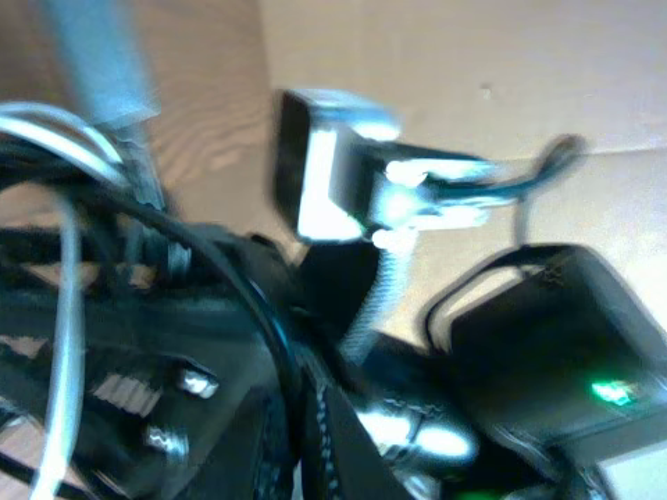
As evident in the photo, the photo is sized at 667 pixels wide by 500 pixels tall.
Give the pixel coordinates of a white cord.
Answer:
(66,290)

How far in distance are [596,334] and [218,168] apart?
1.824ft

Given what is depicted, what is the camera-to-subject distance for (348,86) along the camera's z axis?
782 millimetres

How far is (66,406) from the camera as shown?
105mm

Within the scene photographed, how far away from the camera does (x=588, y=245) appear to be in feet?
2.513

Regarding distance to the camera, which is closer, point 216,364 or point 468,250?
point 216,364

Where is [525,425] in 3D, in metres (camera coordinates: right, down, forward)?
(0.065, 0.060, 0.158)

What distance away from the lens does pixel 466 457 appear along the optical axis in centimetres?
18.4

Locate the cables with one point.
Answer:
(234, 275)

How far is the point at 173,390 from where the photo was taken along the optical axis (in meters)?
0.114

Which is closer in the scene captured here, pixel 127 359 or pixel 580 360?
pixel 127 359

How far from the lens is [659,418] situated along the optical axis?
148mm

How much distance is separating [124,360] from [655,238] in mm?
835

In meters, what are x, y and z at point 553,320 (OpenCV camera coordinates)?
(0.071, 0.023, 0.152)

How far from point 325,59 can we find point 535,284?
703mm

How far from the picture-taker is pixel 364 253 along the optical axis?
0.139m

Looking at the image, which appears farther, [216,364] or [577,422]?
[577,422]

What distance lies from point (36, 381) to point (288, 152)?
0.090 m

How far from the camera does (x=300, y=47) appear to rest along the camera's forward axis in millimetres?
780
